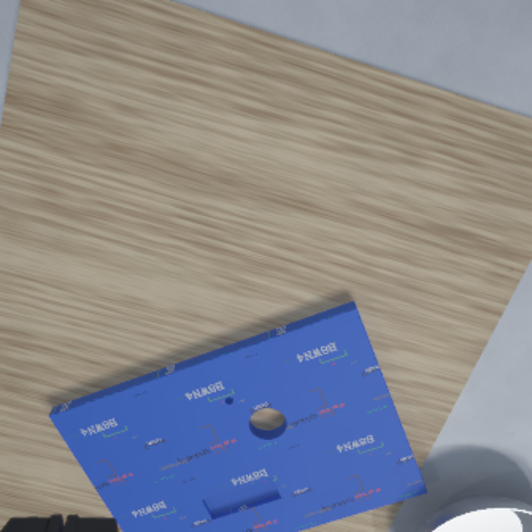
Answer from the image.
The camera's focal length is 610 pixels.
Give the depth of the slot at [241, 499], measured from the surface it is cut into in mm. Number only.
4
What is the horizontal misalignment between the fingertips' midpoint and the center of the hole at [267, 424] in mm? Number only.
160
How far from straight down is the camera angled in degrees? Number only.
24
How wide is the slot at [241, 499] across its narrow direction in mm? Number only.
18
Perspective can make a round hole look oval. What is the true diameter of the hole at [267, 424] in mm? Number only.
23
